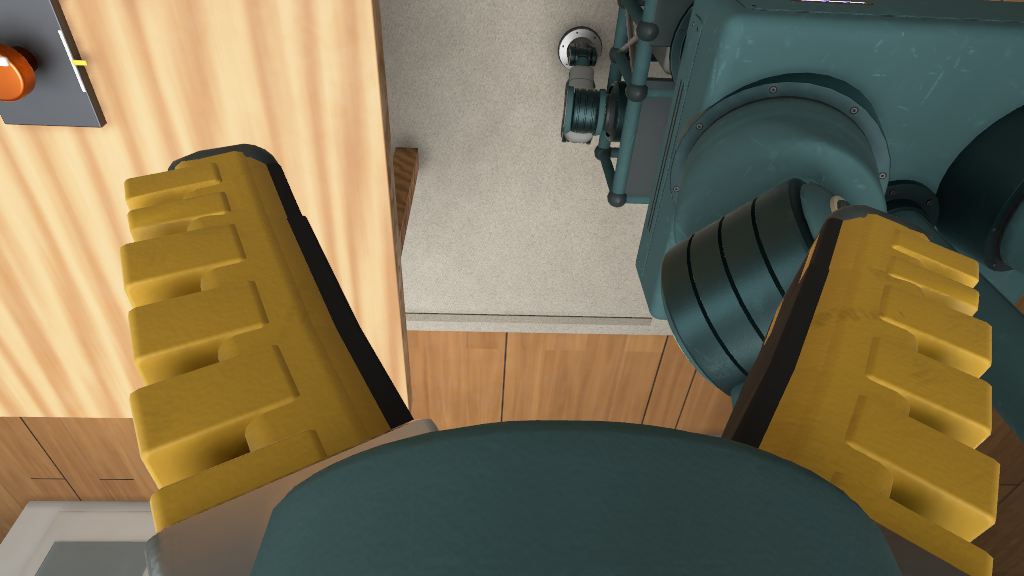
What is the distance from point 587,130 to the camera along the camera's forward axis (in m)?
1.021

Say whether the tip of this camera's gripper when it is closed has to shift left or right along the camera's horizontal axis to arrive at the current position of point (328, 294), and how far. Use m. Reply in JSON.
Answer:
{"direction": "left", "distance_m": 0.033}

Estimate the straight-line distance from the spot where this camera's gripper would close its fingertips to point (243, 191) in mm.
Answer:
55

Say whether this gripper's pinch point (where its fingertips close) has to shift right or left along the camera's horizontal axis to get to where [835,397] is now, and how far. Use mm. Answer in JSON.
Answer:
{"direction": "right", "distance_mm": 33}

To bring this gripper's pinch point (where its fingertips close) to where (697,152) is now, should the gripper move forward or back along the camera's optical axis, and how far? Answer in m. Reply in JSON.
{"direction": "forward", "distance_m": 0.344}

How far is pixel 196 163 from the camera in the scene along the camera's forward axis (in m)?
0.100

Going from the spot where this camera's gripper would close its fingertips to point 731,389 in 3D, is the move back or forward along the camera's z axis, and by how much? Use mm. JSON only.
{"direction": "forward", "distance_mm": 245}

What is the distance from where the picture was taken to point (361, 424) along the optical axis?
0.065 metres

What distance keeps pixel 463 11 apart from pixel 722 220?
1085 mm

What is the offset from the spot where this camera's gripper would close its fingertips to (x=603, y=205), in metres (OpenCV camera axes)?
(0.236, -0.212, 1.476)

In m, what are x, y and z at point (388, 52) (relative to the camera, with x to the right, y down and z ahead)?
(-0.274, -0.523, 1.330)

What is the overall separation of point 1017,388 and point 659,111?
0.660 metres

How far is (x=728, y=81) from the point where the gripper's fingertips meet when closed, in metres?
0.406

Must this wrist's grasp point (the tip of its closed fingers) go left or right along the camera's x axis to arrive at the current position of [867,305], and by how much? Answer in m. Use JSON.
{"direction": "right", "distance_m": 0.045}

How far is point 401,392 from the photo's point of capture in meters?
0.930

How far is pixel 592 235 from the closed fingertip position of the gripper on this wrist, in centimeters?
155.7

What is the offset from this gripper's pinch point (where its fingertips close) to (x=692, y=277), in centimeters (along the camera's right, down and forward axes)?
(10.1, 0.1, 24.2)

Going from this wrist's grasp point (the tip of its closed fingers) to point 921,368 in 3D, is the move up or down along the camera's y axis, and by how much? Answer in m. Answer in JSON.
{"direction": "down", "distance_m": 0.018}

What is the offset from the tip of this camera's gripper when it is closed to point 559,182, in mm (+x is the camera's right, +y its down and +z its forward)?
(115, -265, 1429)

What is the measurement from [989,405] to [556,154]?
4.804 ft
